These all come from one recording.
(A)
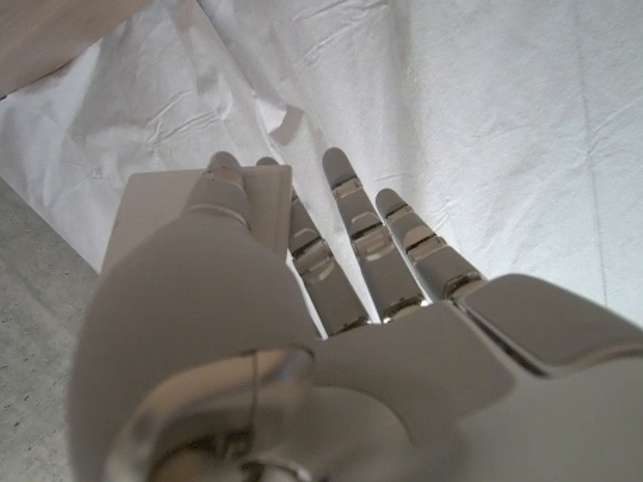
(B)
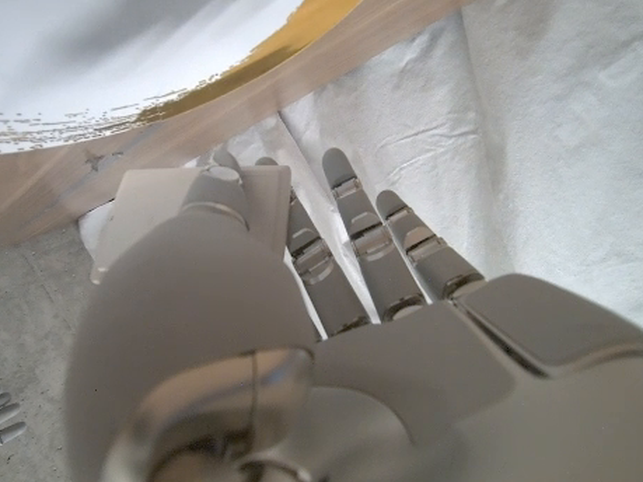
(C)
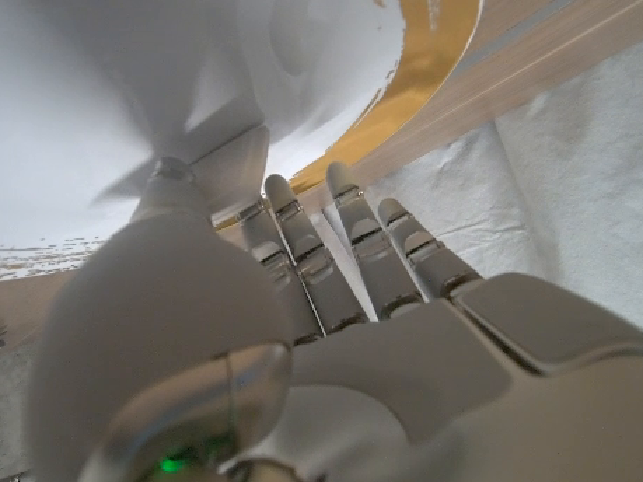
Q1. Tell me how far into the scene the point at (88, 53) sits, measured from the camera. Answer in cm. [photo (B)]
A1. It's 13.8 cm away.

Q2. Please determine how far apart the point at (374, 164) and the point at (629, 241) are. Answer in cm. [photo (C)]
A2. Looks like 30.7 cm.

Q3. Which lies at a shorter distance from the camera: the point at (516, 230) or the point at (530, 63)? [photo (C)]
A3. The point at (530, 63), I think.

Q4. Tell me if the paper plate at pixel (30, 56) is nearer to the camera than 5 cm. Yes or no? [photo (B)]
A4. No.

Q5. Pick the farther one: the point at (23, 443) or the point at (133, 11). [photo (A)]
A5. I'd go with the point at (23, 443).

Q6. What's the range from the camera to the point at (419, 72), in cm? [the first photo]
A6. Roughly 46.9 cm.

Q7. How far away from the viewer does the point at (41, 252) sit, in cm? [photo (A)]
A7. Roughly 78.2 cm from the viewpoint.

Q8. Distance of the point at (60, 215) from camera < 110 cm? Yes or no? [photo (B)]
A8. Yes.

